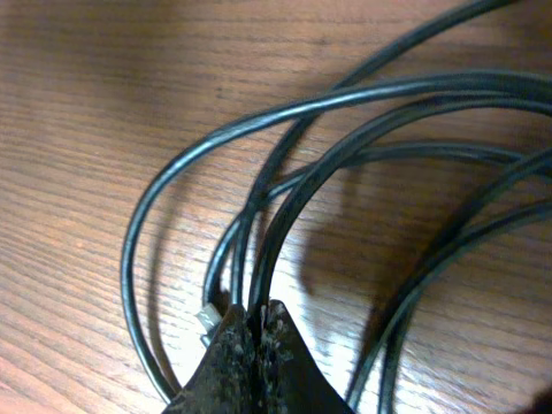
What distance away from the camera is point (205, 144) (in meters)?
0.12

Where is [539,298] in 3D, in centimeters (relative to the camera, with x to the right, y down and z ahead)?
(7.2, 2.5, 10.7)

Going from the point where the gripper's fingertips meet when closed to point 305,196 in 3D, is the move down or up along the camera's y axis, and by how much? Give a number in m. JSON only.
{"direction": "up", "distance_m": 0.038}

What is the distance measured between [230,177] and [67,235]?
78 millimetres

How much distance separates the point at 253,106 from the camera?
127 millimetres

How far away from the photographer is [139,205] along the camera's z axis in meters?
0.13

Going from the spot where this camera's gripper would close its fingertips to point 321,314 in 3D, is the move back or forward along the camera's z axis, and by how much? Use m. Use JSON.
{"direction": "forward", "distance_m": 0.028}

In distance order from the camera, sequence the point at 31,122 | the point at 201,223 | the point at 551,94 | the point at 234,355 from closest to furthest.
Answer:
the point at 234,355 < the point at 551,94 < the point at 201,223 < the point at 31,122

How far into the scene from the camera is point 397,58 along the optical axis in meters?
0.12

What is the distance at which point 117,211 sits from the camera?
0.14 metres

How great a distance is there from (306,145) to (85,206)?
9.3 cm

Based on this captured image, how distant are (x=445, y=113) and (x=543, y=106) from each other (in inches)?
0.89

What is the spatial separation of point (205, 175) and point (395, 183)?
0.06 metres

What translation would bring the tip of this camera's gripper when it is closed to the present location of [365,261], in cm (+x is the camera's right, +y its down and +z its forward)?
(3.5, -1.7, 2.4)

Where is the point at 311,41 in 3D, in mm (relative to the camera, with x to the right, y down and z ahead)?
(11, -54, 122)

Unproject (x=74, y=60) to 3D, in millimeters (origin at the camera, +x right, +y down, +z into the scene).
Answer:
(-84, -61, 147)

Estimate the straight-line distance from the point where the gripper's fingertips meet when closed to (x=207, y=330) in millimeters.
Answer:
38

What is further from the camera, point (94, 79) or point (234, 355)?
point (94, 79)

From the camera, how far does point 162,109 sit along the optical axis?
0.14 metres

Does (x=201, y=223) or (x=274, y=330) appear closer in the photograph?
(x=274, y=330)

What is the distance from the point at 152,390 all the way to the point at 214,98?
0.371 ft

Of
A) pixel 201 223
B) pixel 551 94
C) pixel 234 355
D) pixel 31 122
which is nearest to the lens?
pixel 234 355

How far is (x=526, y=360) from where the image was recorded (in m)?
0.11

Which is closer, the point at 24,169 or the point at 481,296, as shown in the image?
the point at 481,296

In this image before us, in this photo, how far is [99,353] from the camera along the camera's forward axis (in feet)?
0.48

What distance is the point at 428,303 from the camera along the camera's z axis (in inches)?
4.51

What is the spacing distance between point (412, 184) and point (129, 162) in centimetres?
10.2
